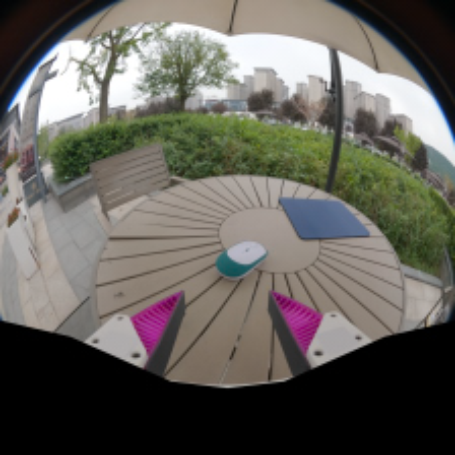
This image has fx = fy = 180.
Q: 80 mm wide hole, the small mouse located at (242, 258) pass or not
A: yes
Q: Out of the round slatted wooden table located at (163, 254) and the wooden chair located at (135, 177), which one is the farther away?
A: wooden chair
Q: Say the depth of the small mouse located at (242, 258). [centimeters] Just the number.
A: 29.4
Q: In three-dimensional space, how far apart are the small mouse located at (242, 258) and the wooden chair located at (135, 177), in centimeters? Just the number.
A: 87.4
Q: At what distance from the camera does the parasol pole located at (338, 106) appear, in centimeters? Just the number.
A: 63.2
